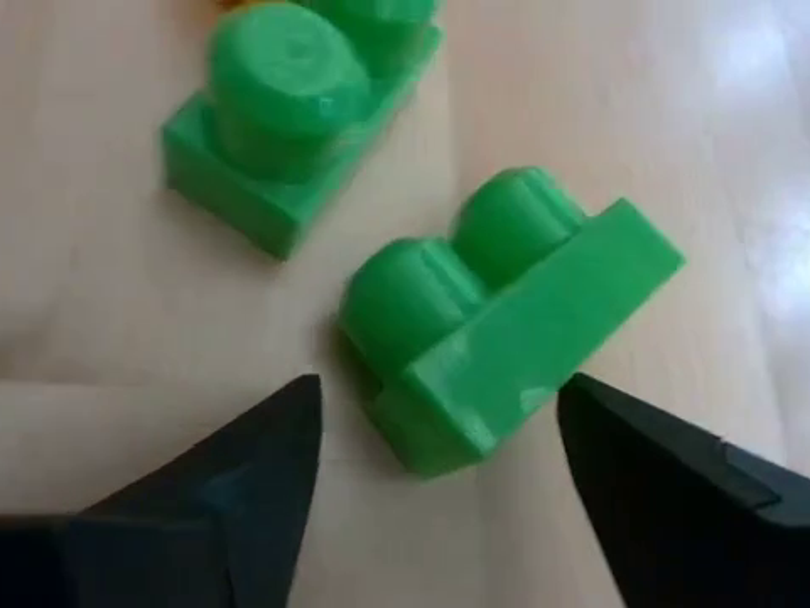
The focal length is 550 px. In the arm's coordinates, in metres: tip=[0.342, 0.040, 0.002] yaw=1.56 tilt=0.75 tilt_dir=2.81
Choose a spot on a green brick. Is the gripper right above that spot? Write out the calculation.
Green brick: pixel (510, 313)
Spot straight below the gripper: (434, 398)
Offset right in the picture ≈ 0.004 m
Offset up in the picture ≈ 0.010 m
Picture right, in the arm's axes = (cos(yaw), sin(yaw)) = (cos(1.56), sin(1.56)) = (0.011, 1.000)
Picture up, in the arm's axes = (-sin(yaw), cos(yaw)) = (-1.000, 0.011)
Move = offset right * picture right + offset up * picture up = 0.004 * (0.011, 1.000) + 0.010 * (-1.000, 0.011) = (-0.010, 0.004) m
New position = tip + move = (0.342, 0.040) + (-0.010, 0.004) = (0.332, 0.044) m
Distance to move = sqrt((-0.010)^2 + 0.004^2) = 0.011 m
Lined up (within 0.02 m)? 0.011 < 0.02, so yes
